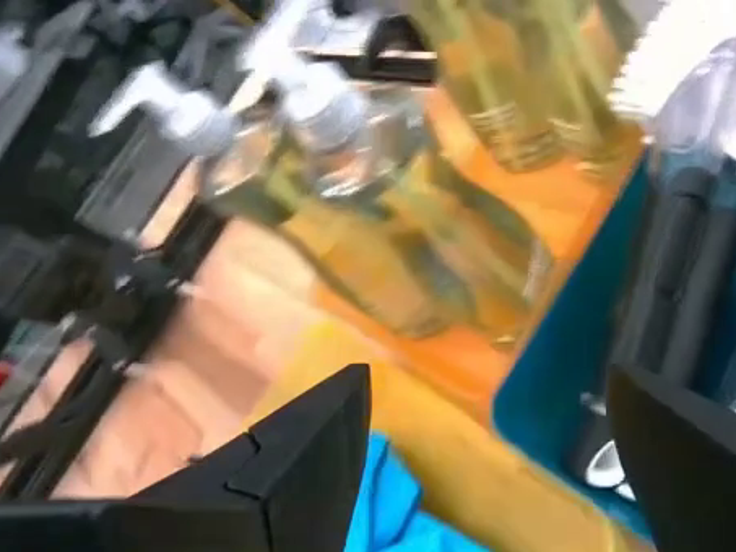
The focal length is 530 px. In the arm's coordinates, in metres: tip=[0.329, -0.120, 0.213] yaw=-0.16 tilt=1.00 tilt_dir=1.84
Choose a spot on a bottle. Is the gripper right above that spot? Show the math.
Bottle: pixel (486, 67)
Going straight down, the gripper lands at: (701, 506)
Gap right in the picture ~ -0.053 m
Gap up in the picture ~ 0.260 m
Picture right, in the arm's axes = (cos(yaw), sin(yaw)) = (cos(-0.16), sin(-0.16)) = (0.987, -0.159)
Picture up, in the arm's axes = (-sin(yaw), cos(yaw)) = (0.159, 0.987)
Move = gap right * picture right + gap up * picture up = -0.053 * (0.987, -0.159) + 0.260 * (0.159, 0.987) = (-0.011, 0.265) m
Goal = tip + move = (0.329, -0.120) + (-0.011, 0.265) = (0.318, 0.145) m
Length of the move = sqrt((-0.011)**2 + 0.265**2) = 0.265 m
Lined up (within 0.02 m)? 0.265 >= 0.02, so no
